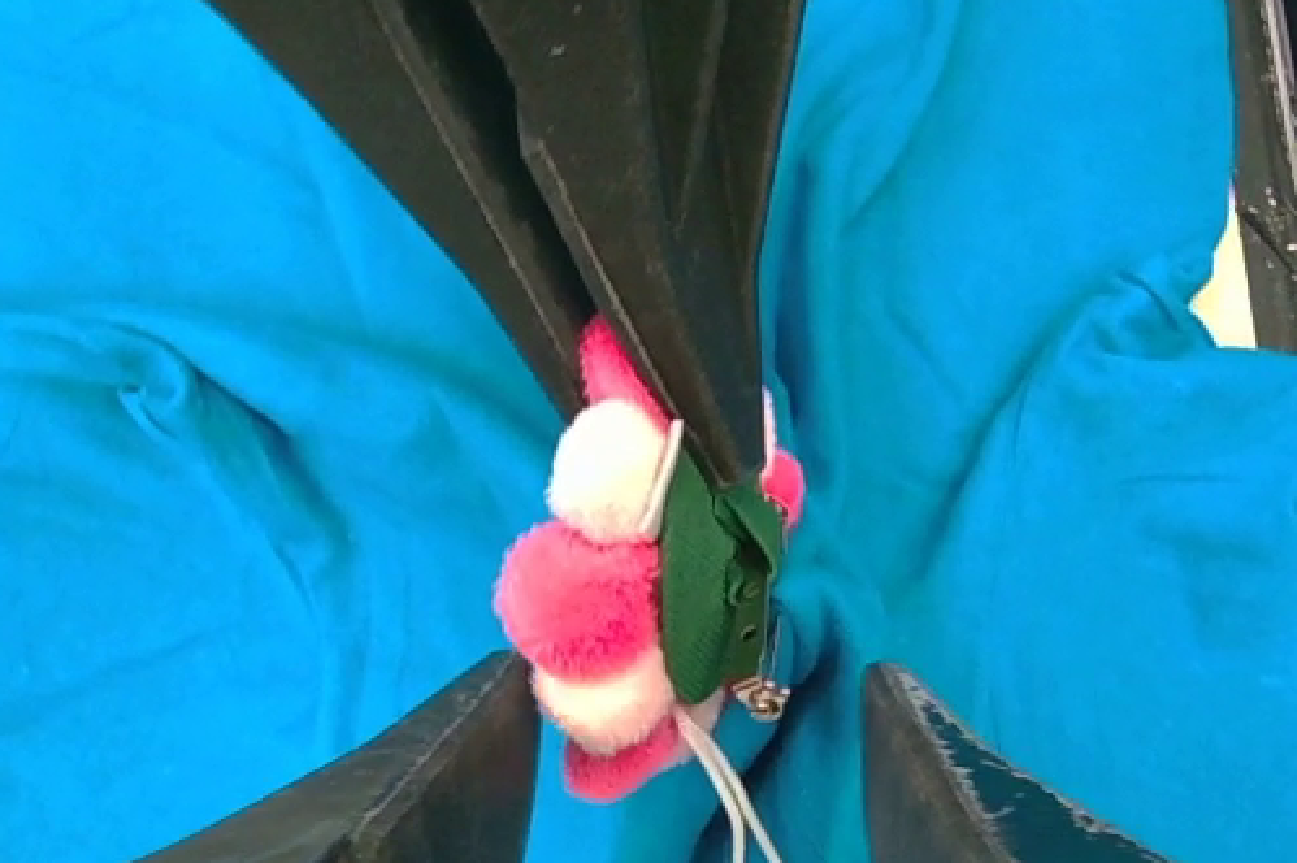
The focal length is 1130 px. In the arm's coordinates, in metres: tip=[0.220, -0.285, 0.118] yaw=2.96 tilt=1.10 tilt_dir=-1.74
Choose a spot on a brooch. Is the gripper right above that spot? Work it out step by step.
Brooch: at (609, 609)
Where the gripper would land: (700, 686)
Offset right in the picture ≈ -0.009 m
Offset up in the picture ≈ 0.006 m
Picture right, in the arm's axes = (cos(yaw), sin(yaw)) = (cos(2.96), sin(2.96)) = (-0.984, 0.181)
Picture up, in the arm's axes = (-sin(yaw), cos(yaw)) = (-0.181, -0.984)
Move = offset right * picture right + offset up * picture up = -0.009 * (-0.984, 0.181) + 0.006 * (-0.181, -0.984) = (0.008, -0.008) m
Target = tip + move = (0.220, -0.285) + (0.008, -0.008) = (0.228, -0.293) m
Length of the move = sqrt(0.008^2 + (-0.008)^2) = 0.011 m
Lined up (within 0.02 m)? 0.011 < 0.02, so yes
